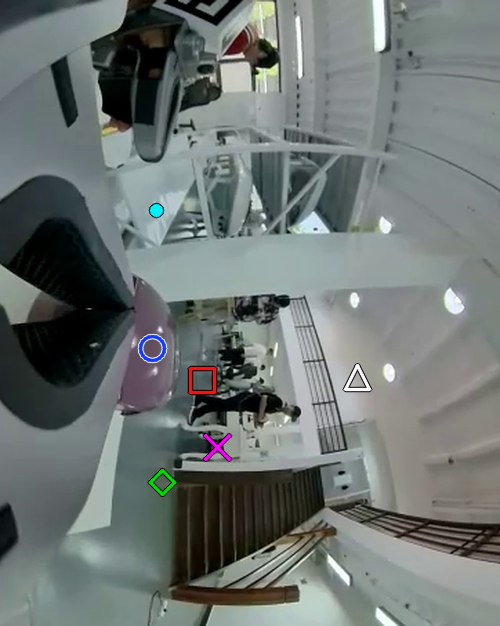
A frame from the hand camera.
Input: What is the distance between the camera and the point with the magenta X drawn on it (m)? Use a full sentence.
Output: The point with the magenta X drawn on it lies at roughly 3.4 metres from the camera.
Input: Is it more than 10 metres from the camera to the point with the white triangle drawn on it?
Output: No.
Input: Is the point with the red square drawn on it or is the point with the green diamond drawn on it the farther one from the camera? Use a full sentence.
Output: As for the point with the red square drawn on it and the point with the green diamond drawn on it, the farther away is the point with the red square drawn on it.
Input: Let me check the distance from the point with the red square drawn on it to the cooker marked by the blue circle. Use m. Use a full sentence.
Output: The straight-line distance between the point with the red square drawn on it and the cooker marked by the blue circle is 3.7 metres.
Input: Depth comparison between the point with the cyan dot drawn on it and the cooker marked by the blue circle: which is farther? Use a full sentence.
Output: Depth comparison of the point with the cyan dot drawn on it and the cooker marked by the blue circle: the farther is the point with the cyan dot drawn on it.
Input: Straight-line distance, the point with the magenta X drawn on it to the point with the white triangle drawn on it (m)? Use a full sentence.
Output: The actual distance between the point with the magenta X drawn on it and the point with the white triangle drawn on it is close to 5.5 metres.
